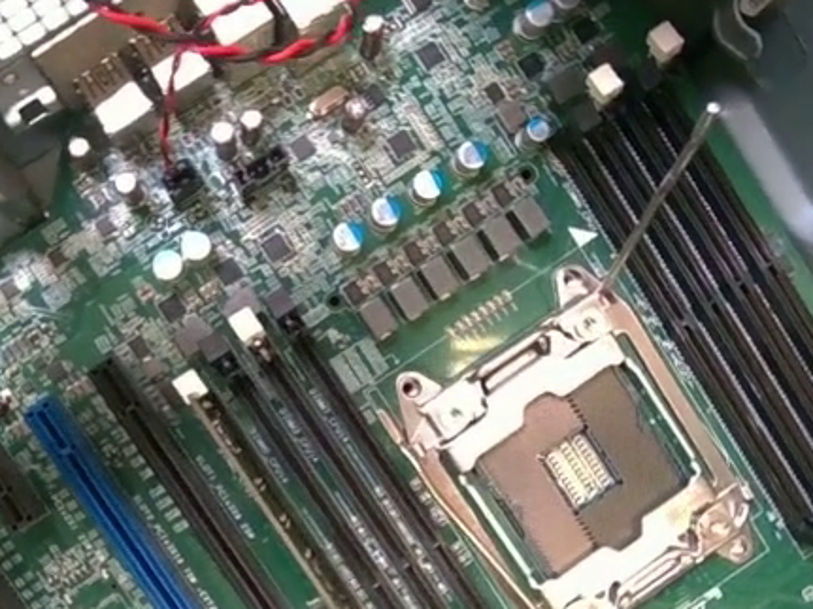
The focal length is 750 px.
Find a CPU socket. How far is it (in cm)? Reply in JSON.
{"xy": [568, 453], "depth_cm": 21.7}
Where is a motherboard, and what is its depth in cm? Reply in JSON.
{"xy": [312, 398], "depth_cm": 21.2}
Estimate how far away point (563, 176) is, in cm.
21.5
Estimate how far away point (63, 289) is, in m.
0.207
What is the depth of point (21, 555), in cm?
20.9
